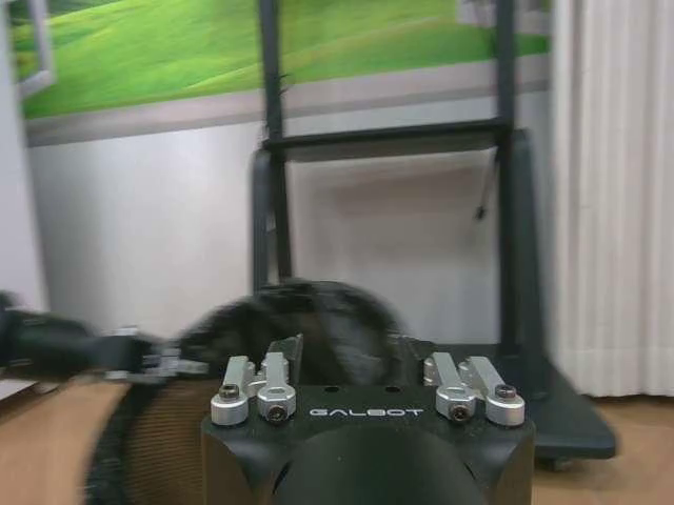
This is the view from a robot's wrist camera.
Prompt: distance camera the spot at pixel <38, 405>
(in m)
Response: 1.021 metres

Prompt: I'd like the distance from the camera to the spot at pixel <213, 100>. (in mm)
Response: 1137 millimetres

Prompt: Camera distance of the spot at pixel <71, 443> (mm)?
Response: 846 millimetres

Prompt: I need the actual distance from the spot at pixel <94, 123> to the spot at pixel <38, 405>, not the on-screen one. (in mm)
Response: 802 millimetres

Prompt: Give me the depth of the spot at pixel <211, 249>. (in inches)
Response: 47.3 inches

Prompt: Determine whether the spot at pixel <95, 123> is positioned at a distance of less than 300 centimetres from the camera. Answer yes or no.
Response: yes

